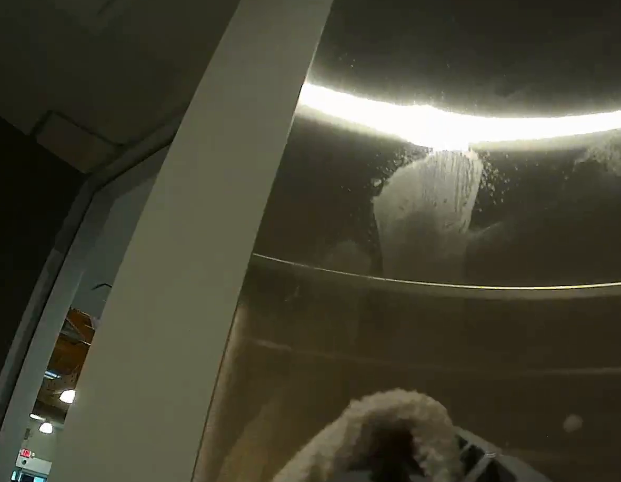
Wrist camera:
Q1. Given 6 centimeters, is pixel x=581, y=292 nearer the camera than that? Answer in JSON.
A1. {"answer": false}

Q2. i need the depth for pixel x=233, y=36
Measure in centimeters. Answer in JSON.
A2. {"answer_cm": 69.2}

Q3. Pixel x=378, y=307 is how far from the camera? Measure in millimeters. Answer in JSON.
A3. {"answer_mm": 183}

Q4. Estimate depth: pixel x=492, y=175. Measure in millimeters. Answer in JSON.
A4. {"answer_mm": 178}

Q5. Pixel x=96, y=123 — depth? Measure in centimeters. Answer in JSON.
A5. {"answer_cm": 181.3}

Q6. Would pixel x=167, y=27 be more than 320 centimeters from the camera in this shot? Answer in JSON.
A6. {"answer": false}

